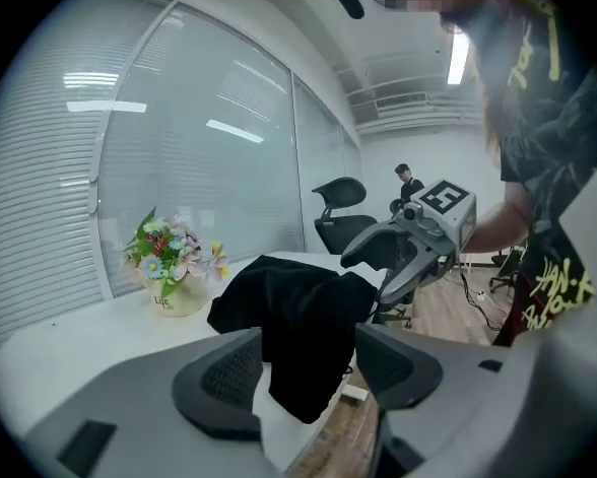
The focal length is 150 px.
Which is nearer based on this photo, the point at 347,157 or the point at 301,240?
the point at 301,240

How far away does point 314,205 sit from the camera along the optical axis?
128.0 cm

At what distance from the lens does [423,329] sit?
0.940 m

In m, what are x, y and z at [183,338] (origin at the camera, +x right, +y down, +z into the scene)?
(-0.179, 0.150, 0.176)

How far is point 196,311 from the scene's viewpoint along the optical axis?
0.259m

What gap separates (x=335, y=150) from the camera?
5.674 ft

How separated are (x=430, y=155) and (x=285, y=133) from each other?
2.897 metres

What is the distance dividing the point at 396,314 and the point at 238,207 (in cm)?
122.3

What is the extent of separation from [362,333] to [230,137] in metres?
0.897

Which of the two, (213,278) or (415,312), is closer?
(213,278)

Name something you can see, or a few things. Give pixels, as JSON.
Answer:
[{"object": "bag", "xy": [297, 321]}]

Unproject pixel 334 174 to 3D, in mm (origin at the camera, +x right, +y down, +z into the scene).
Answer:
(409, -754, 1665)

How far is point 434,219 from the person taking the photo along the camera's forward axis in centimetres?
16.1

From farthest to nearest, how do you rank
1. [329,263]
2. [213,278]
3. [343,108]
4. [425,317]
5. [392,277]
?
[343,108], [425,317], [329,263], [213,278], [392,277]

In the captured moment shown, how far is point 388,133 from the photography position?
8.160 feet

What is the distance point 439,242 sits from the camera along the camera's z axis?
0.499 ft

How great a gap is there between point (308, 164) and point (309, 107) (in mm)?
685

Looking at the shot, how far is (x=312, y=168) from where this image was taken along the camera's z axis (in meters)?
1.271
